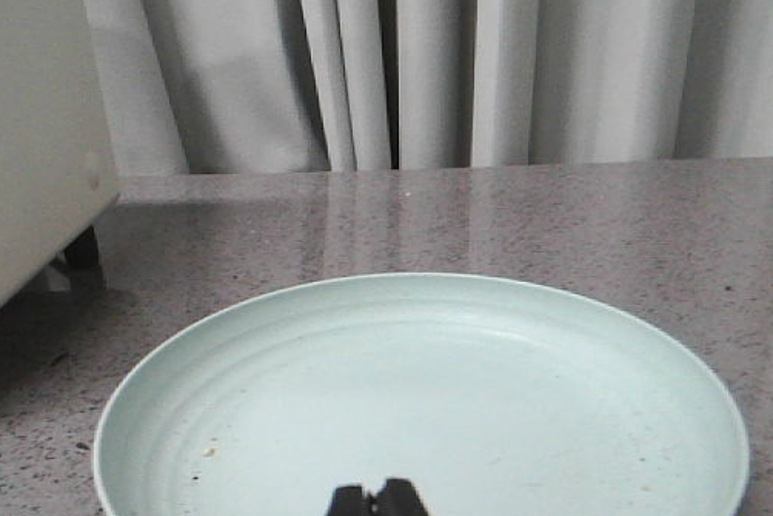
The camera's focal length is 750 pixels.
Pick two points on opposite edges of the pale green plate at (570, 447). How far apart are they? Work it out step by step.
Actual size ≈ 18.8 cm
Edge pixels: (96, 439), (747, 472)
Apparent size = √((747 - 96)² + (472 - 439)²) = 652 px
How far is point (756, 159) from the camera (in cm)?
57.4
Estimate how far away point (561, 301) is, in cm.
31.4
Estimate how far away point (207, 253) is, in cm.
44.6
